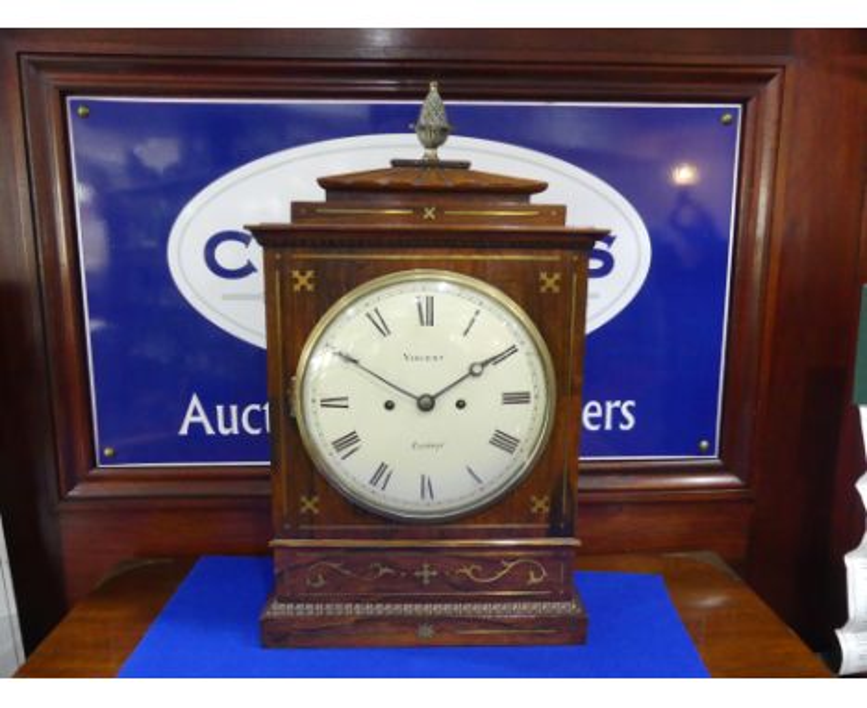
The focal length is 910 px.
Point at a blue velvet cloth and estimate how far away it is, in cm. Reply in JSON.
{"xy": [238, 651], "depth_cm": 86.7}
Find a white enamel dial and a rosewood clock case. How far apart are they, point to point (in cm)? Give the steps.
White enamel dial: at (425, 395), depth: about 83.1 cm
Rosewood clock case: at (475, 547), depth: about 86.5 cm
Gap across the image: about 15.4 cm
Depth gap = 86.5 - 83.1 = 3.4 cm
Straight-line distance = sqrt(gap across the image^2 + depth gap^2) = sqrt(15.4^2 + 3.4^2) = 15.8 cm
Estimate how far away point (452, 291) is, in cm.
82.2
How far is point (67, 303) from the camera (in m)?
1.03
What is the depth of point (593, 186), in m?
1.03
